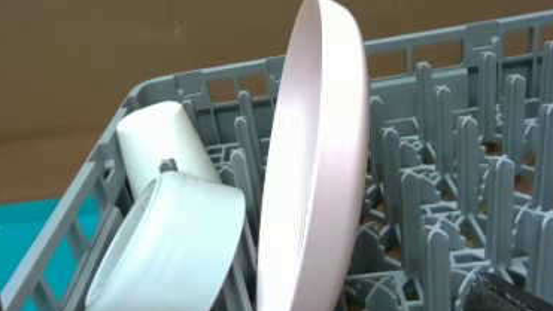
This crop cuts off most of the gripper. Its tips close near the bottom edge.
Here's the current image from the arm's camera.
Input: which way to nudge the arm for the pink plate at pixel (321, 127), left or right
Answer in a sentence.
Output: To center on the pink plate, the arm must translate right.
